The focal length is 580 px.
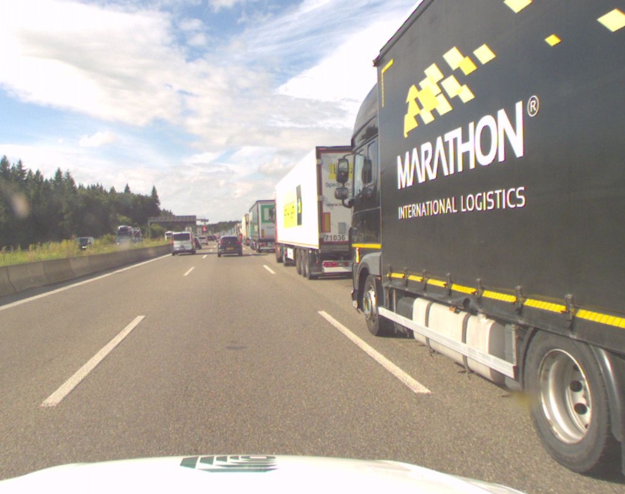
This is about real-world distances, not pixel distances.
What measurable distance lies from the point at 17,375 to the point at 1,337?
2.94 metres

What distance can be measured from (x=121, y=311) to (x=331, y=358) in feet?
19.5

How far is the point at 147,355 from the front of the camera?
7290mm

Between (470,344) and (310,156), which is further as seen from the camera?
(310,156)

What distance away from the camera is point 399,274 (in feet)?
24.1

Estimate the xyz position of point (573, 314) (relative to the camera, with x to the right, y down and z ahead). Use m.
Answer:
(1.64, 0.42, 4.09)

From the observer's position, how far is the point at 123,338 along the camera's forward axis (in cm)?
852

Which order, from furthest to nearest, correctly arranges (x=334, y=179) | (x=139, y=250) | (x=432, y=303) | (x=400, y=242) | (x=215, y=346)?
(x=139, y=250), (x=334, y=179), (x=215, y=346), (x=400, y=242), (x=432, y=303)

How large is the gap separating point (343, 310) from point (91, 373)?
20.8ft

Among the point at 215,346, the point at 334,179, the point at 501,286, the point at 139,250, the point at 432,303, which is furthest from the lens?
the point at 139,250

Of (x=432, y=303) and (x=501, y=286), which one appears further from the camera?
(x=432, y=303)

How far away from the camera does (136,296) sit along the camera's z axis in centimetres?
1460

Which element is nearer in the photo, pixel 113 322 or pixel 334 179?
pixel 113 322

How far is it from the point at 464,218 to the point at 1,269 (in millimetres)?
15019

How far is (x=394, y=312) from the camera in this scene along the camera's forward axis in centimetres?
778

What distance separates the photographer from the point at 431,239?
618 centimetres

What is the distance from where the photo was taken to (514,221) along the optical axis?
469 centimetres

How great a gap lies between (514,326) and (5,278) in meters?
15.8

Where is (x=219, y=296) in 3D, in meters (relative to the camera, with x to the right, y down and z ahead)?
(-2.35, 1.22, 14.33)

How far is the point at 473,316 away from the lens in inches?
218

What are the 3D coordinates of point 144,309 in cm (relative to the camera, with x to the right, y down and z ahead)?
(-354, 130, 1189)

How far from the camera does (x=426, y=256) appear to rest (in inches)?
249

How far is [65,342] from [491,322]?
19.6 ft
